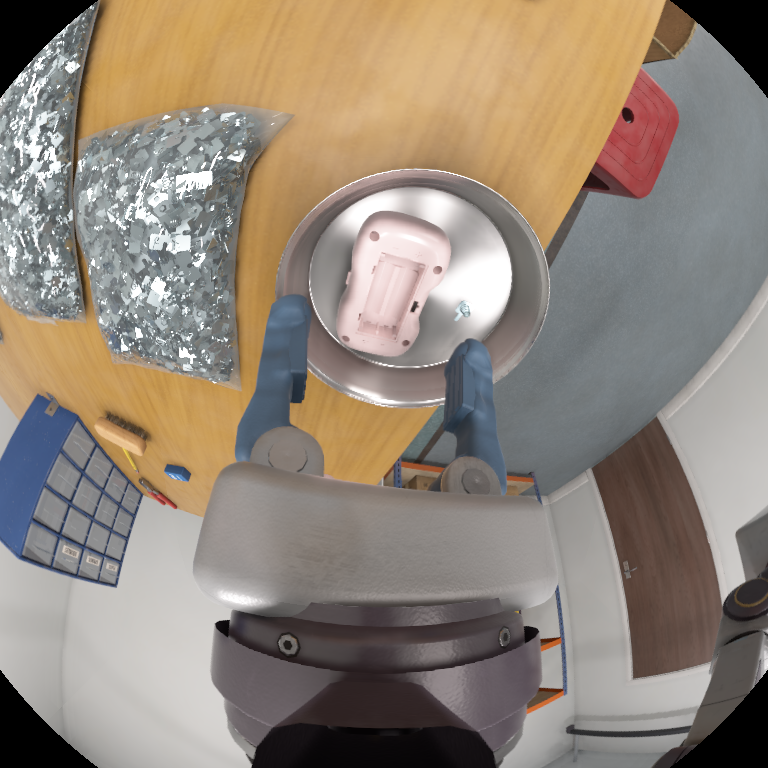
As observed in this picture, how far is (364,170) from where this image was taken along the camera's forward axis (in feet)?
0.41

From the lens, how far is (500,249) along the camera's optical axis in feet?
0.48

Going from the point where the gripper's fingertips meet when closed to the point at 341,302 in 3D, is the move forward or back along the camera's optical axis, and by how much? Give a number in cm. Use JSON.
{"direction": "forward", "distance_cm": 4.0}

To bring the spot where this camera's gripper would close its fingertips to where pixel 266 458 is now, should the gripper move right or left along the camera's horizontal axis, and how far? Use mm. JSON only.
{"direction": "left", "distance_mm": 27}

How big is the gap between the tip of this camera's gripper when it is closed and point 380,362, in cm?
8.9

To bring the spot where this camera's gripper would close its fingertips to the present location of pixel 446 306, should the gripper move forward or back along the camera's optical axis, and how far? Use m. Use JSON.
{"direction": "forward", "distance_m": 0.054}

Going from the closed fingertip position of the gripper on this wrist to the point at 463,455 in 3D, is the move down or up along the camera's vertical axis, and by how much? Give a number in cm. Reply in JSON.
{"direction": "down", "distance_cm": 4.2}

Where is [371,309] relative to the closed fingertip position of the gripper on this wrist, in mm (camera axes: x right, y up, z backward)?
(-7, 25, -47)

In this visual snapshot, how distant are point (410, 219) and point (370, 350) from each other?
81 mm

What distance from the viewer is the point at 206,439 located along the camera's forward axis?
12.73 inches

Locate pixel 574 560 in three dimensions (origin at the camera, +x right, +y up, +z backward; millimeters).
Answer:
(1714, -1588, -1854)

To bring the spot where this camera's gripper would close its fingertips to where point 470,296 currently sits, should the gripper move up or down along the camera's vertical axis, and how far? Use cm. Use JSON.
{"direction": "up", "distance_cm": 3.5}

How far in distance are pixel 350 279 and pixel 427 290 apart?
1.65 inches

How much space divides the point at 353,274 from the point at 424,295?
3.9 centimetres

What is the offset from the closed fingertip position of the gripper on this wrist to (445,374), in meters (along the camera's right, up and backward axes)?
(0.028, -0.016, -0.006)

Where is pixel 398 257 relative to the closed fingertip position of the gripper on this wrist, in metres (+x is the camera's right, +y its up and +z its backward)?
(0.008, 0.048, -0.023)

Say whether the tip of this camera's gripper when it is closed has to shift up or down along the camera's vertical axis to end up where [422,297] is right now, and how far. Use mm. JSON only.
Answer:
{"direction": "up", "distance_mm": 26}

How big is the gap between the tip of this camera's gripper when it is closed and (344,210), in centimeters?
7.5

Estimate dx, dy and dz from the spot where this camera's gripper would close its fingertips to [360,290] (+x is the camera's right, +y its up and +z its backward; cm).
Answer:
(-1.2, 2.9, -2.5)

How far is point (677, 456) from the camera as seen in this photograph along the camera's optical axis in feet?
4.16
